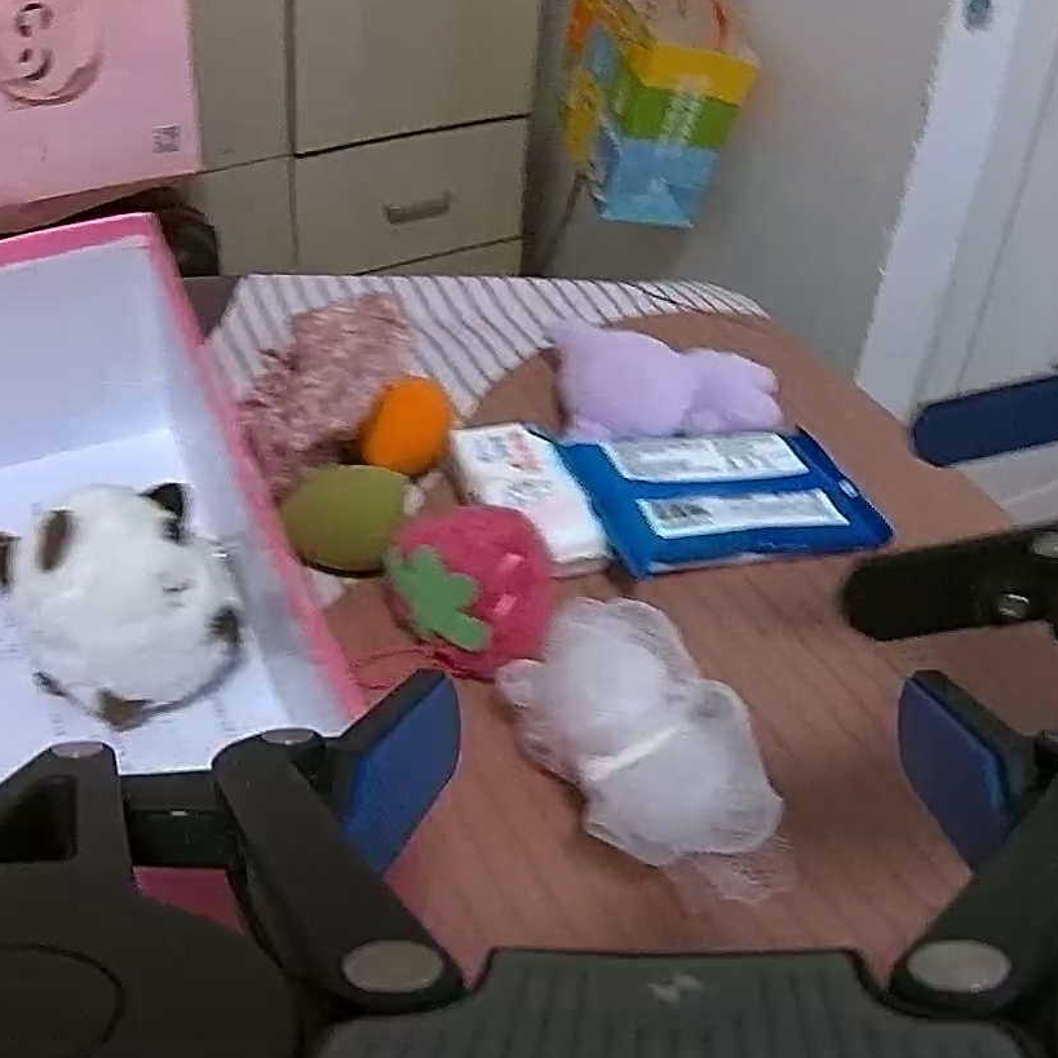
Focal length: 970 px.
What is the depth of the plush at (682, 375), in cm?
46.5
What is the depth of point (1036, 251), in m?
0.907
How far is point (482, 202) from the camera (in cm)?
129.3
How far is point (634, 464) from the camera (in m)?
0.402
